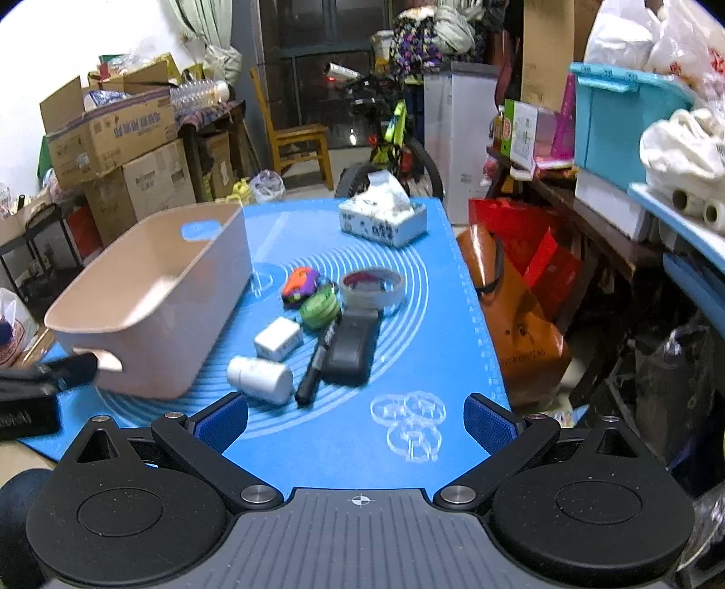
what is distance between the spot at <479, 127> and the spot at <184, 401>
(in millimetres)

About 1521 mm.

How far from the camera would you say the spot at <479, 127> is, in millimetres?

About 1274 mm.

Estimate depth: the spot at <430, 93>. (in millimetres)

About 1536 mm.

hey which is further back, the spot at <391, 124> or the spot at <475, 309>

The spot at <391, 124>.

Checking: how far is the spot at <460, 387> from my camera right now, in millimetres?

About 324 mm.

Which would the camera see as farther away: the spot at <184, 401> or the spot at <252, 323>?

The spot at <252, 323>.

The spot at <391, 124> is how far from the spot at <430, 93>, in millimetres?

About 683 mm.

